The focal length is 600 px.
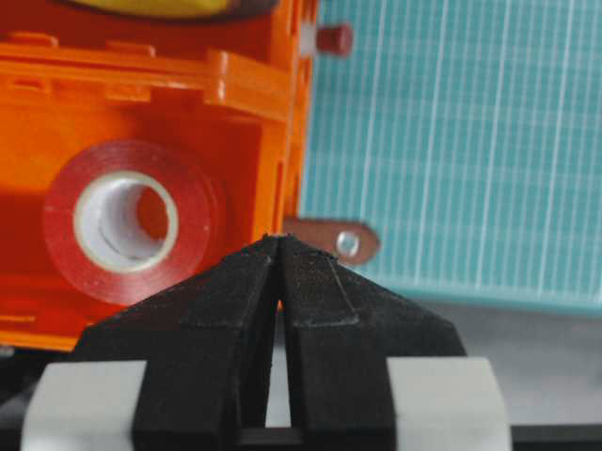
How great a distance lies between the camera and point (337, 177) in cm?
50.4

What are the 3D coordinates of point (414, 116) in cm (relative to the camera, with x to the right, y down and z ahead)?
(10.3, -8.8, 49.6)

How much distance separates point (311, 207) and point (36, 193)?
10.08 inches

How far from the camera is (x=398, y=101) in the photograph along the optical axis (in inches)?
19.57

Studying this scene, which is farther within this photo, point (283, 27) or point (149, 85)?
point (283, 27)

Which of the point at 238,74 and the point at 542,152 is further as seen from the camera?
the point at 542,152

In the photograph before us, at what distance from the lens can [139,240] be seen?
27.3cm

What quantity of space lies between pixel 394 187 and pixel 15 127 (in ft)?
1.00

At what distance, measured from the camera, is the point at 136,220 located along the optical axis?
0.914 ft

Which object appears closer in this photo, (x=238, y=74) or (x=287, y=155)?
(x=238, y=74)

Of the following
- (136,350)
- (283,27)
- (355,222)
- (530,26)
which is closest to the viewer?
(136,350)

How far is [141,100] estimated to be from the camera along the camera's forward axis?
0.732 ft

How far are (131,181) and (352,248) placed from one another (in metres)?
0.14

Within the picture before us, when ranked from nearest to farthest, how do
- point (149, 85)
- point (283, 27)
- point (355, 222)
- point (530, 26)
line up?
point (149, 85) → point (283, 27) → point (355, 222) → point (530, 26)

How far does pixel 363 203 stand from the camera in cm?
50.3

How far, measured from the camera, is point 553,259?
0.49m

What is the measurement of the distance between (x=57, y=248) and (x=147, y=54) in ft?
0.26

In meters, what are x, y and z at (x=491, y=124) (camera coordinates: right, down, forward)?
(0.165, -0.080, 0.491)

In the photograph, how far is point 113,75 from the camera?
21.9cm

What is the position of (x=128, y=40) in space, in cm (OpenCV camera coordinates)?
(-7.9, -8.8, 29.1)

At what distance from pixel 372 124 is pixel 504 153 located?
4.34 inches

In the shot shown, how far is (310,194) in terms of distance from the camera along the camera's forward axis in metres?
0.51

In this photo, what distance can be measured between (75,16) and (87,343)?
268 millimetres
